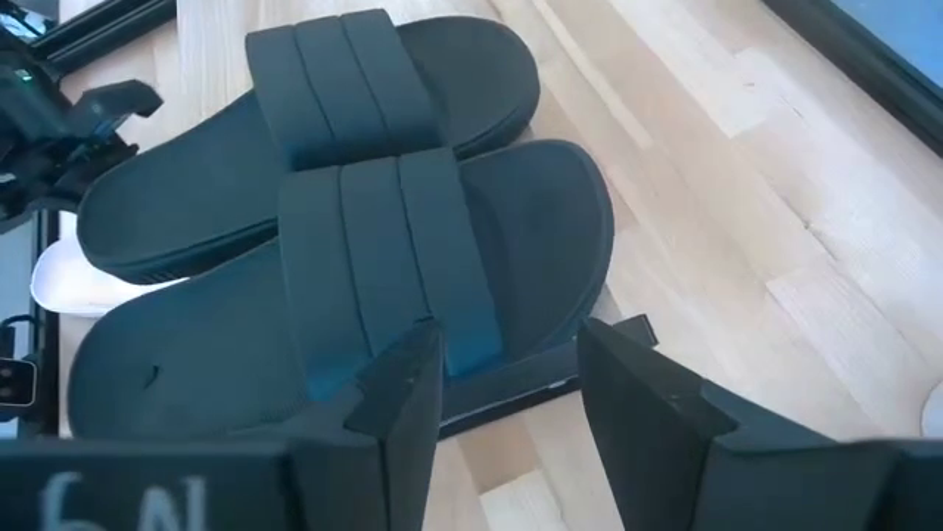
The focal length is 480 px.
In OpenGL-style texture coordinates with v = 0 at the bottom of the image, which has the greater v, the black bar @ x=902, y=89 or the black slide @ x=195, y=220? the black bar
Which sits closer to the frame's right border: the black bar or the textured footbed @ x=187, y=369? the black bar
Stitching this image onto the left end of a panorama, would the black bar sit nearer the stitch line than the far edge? yes
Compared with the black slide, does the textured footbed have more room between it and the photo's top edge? yes
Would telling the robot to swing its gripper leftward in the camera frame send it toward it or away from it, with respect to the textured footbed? toward it
